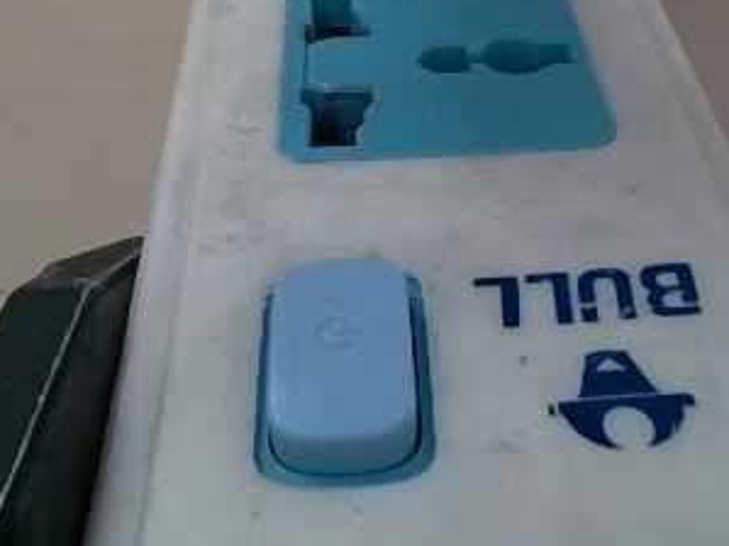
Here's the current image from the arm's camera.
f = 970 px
<question>Sorting the white power strip and the pale blue switch by pixel row counted from the top, smallest first, which ends up first in the list: the white power strip or the pale blue switch?
[a] the pale blue switch [b] the white power strip</question>
<answer>[b]</answer>
<question>Loading items starting from the right side of the image, is the pale blue switch loaded before or after the white power strip?
[a] after [b] before</question>
<answer>[a]</answer>
<question>Suppose the image is mirrored across its vertical midline. Is the white power strip then left or right of centre?
[a] left [b] right</question>
<answer>[a]</answer>
